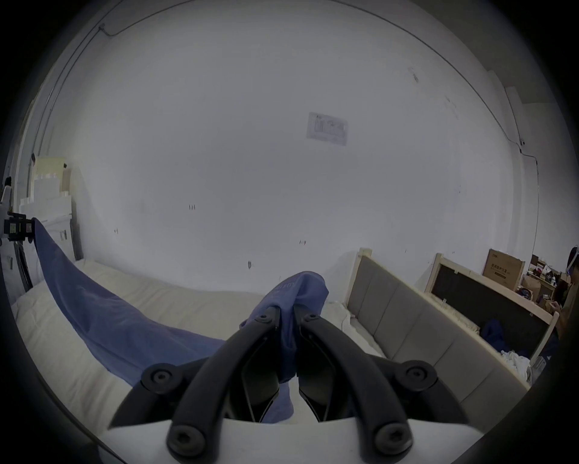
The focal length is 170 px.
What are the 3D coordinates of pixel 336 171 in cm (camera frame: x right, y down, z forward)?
(24.7, -32.3, 85.7)

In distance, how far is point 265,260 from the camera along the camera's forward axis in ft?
2.997

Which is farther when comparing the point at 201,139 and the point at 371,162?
the point at 371,162

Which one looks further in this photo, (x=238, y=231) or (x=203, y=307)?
(x=238, y=231)

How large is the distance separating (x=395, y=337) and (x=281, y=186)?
83.2cm

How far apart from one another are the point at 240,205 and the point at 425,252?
1.324 metres

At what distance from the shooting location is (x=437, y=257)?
3.454 ft

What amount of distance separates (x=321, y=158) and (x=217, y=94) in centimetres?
70.0

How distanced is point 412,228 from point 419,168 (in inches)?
16.64

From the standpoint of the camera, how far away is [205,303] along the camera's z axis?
0.751 meters

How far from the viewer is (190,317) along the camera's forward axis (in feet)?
2.047

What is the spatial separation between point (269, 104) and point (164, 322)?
1161 millimetres

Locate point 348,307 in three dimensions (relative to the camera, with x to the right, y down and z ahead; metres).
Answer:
(0.325, 0.418, 0.859)

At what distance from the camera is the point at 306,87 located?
0.738 metres

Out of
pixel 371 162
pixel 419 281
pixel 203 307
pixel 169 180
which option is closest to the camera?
pixel 203 307

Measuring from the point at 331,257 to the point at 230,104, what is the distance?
1.025 metres

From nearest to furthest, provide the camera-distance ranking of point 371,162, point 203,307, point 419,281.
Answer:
point 203,307
point 371,162
point 419,281

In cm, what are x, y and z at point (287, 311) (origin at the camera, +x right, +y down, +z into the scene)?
(-0.1, 4.9, 10.0)

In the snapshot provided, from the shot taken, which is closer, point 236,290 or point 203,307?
point 203,307

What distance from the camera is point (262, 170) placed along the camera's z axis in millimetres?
819

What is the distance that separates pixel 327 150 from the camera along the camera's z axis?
83.0cm

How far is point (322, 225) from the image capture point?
907 mm

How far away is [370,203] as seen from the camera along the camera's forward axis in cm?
91.1
